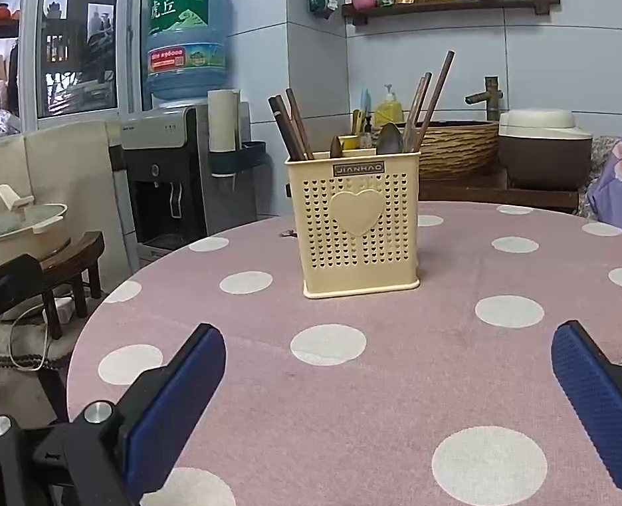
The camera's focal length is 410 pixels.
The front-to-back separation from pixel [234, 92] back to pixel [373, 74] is 37.0 centimeters.
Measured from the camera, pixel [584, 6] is 93.1 centimeters away.
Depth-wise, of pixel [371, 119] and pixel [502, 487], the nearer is pixel [502, 487].
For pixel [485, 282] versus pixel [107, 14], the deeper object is pixel [107, 14].
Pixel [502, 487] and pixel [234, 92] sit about 104.8 centimeters from each other.
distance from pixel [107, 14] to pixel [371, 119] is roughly 104.7 centimeters
